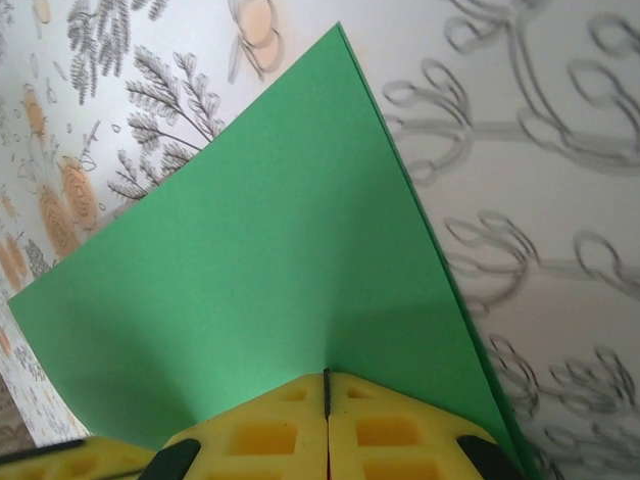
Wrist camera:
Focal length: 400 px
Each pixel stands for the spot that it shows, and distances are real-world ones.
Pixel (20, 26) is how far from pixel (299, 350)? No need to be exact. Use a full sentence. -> The distance from pixel (299, 350) to pixel (20, 26) is 15 centimeters.
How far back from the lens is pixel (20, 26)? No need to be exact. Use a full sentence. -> The distance between the lens and pixel (20, 26) is 14 centimeters.
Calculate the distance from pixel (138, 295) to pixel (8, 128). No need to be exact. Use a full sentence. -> A straight line from pixel (138, 295) to pixel (8, 128) would be 12 centimeters long.
